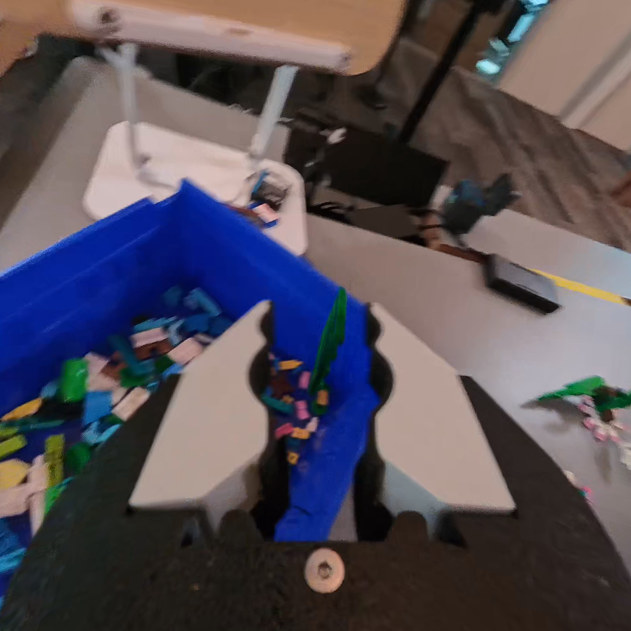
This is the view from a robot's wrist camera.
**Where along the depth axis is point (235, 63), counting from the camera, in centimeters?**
196 cm

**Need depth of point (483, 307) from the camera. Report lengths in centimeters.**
48 cm

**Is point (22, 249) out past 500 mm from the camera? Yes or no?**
No

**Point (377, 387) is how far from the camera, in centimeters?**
11 cm

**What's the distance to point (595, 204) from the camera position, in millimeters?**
2879 mm

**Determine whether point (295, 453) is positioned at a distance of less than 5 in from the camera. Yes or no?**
No

